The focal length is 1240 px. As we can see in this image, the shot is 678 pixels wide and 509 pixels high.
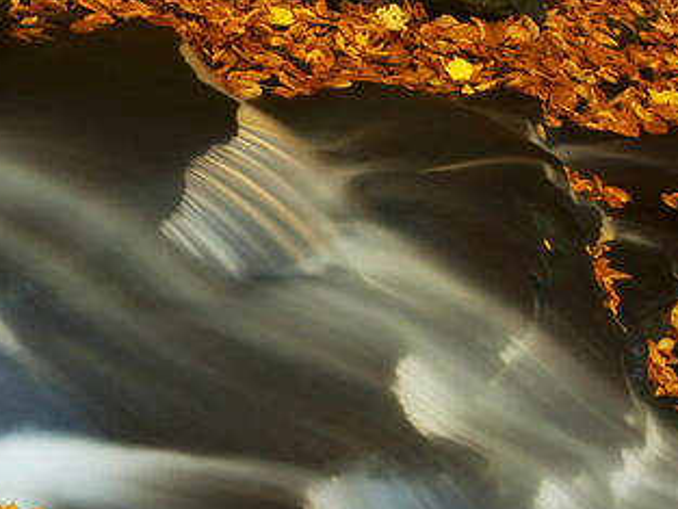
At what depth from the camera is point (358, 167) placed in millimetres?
6469

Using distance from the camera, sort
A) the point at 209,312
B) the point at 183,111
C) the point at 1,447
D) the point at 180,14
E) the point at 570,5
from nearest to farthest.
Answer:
1. the point at 1,447
2. the point at 209,312
3. the point at 183,111
4. the point at 180,14
5. the point at 570,5

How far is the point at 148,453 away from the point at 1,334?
794mm

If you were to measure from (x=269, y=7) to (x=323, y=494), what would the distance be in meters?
4.42

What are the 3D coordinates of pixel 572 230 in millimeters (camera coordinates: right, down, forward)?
(1199, -121, 6494)

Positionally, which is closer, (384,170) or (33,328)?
(33,328)

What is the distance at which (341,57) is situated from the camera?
7.91 meters

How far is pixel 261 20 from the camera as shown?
7.95 m

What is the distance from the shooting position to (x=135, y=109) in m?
6.14

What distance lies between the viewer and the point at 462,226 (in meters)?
6.12

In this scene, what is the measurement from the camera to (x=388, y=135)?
681 centimetres

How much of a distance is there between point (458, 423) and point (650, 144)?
3827mm

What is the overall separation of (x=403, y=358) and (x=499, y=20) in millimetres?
4295

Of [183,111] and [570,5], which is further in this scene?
[570,5]

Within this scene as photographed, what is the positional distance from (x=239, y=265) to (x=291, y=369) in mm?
677

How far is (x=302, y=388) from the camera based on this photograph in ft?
16.4

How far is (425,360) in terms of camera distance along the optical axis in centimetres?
538

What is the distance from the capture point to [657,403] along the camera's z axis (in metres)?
5.73

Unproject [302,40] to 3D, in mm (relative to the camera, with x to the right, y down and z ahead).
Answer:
(-236, -1361, 7930)

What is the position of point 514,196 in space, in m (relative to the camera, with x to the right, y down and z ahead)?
(0.89, -0.30, 6.40)

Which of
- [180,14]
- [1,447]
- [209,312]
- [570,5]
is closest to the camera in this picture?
[1,447]

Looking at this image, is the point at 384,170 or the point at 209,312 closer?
the point at 209,312

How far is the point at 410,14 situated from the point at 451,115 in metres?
1.72
